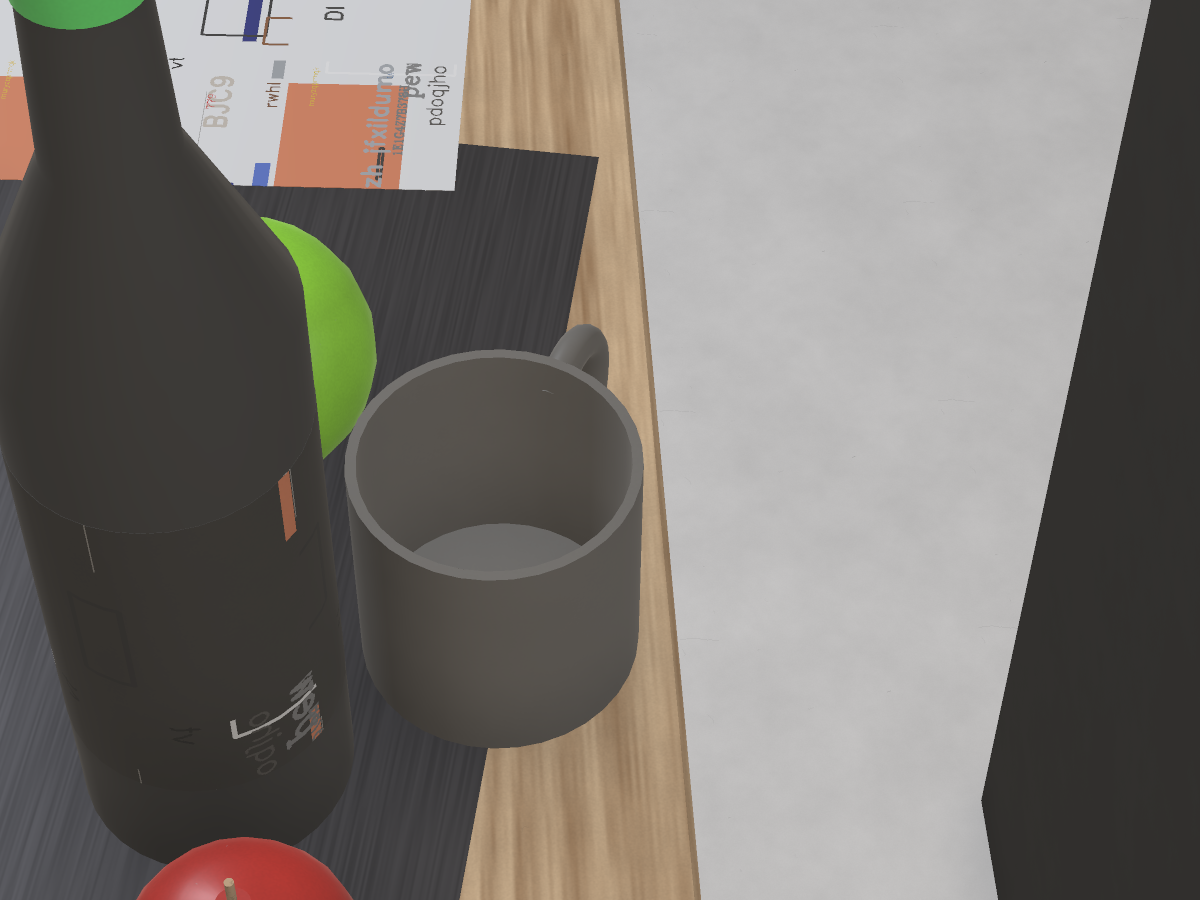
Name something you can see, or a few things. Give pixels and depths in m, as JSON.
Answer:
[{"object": "mug", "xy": [498, 503], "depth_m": 0.813}]

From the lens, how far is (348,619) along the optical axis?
0.80 m

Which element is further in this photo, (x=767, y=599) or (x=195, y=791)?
(x=767, y=599)

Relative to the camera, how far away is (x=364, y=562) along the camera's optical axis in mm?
740

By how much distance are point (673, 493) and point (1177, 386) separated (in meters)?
0.72

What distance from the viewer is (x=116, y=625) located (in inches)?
26.08

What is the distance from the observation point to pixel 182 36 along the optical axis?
0.96m

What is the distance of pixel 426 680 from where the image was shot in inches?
29.77

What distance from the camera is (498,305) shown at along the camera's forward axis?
0.88 meters

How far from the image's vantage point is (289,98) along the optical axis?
944 millimetres

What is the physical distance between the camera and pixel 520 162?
0.93 m

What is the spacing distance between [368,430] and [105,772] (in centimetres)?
11.6

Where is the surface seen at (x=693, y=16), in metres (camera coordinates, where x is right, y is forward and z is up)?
(0.076, 2.219, 0.353)

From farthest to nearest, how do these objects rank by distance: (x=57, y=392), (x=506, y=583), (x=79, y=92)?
(x=506, y=583) → (x=57, y=392) → (x=79, y=92)

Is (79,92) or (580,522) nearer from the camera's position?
(79,92)

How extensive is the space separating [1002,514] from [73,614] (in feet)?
4.23

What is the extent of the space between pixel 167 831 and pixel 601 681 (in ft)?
0.42

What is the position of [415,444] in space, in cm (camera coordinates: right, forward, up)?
(-5.3, 77.8, 0.2)
